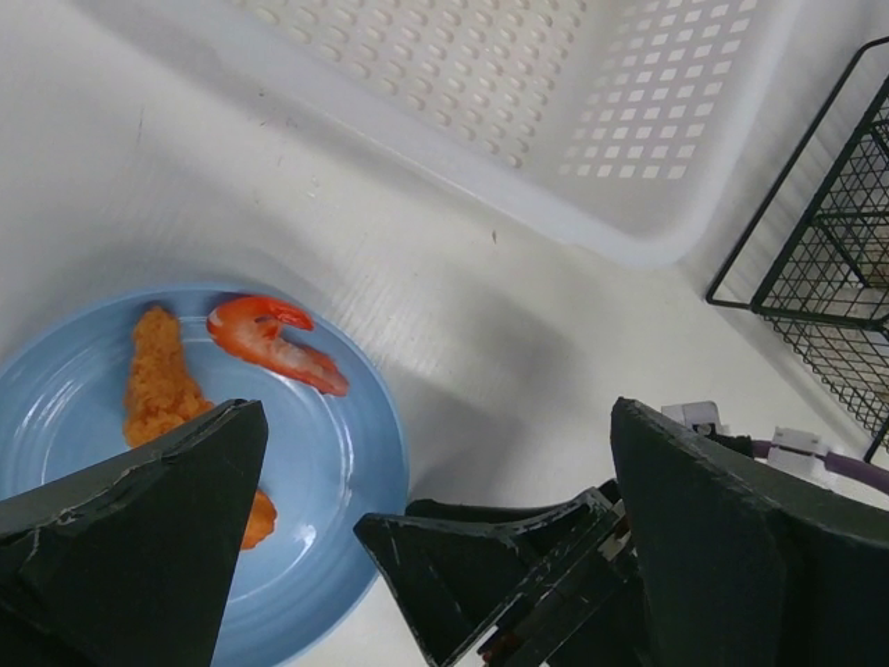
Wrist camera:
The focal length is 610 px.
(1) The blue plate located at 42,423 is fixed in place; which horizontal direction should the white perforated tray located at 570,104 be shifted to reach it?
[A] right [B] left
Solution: B
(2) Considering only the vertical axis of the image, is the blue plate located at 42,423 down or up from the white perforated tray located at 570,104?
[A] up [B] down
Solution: B
